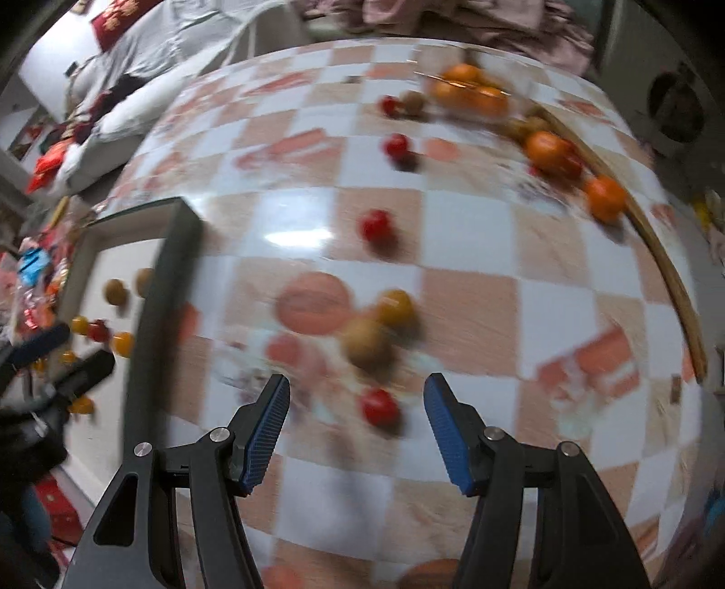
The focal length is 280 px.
**how far between the spot at (432,503) and the spot at (415,271)
Give it in millimetres. No need to be exact.**
141

**Which object lies further away from the lens, the spot at (485,195) or the spot at (432,503)?**
spot at (485,195)

**How far does the spot at (451,227) sit from the spot at (287,251), in millimetres? No need to be exact.**
114

**How far into the scene is the spot at (302,534), counting from the camera, in millimetres? No need to be exact.**
130

**Distance from the spot at (485,195) to the spot at (302,534), in millimetres? No need to be exact.**
264

**Quick one: depth of the spot at (415,271), in millimetres? No need to be exact.**
170

